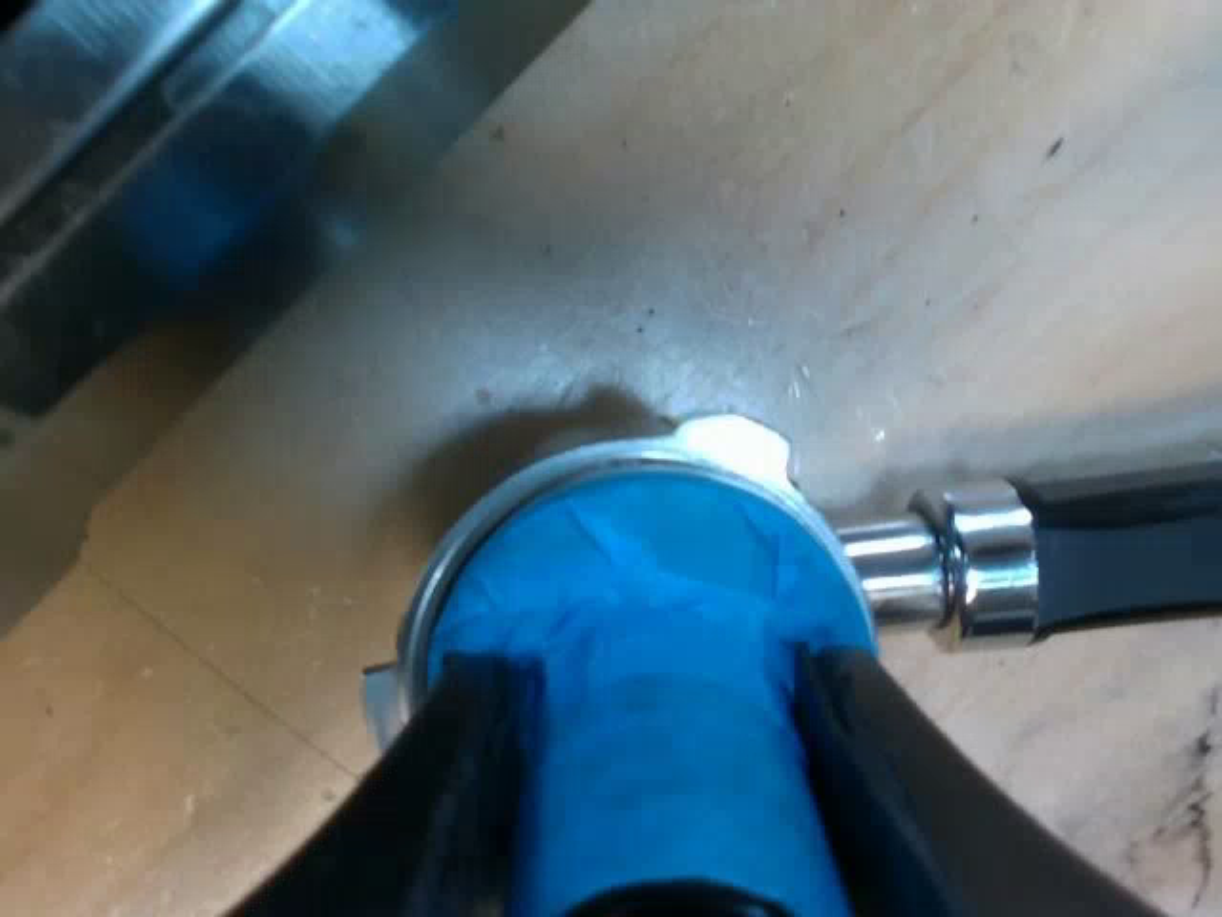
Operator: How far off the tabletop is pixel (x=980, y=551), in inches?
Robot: 0.9
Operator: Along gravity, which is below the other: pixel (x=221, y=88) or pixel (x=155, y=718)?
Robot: pixel (x=155, y=718)
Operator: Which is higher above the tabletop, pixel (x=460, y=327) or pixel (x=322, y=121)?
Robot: pixel (x=322, y=121)
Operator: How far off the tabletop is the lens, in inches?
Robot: 6.9
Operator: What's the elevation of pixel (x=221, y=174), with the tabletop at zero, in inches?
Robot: 2.1
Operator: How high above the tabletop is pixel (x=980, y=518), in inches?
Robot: 0.8
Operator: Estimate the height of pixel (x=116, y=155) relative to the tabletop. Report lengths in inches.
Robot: 2.2
